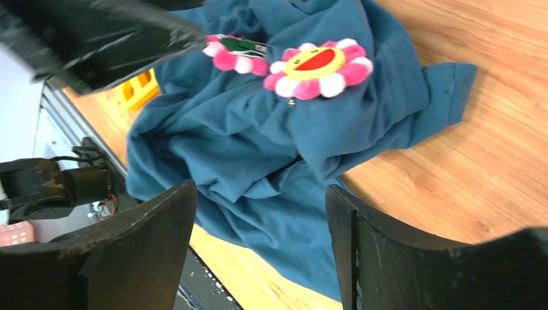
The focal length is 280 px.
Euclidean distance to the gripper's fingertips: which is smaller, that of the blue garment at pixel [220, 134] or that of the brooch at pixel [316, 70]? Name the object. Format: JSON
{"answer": "brooch"}

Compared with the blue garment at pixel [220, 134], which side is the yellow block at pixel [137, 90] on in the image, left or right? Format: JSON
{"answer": "left"}

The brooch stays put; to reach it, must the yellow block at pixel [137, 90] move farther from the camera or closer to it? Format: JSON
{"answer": "closer"}

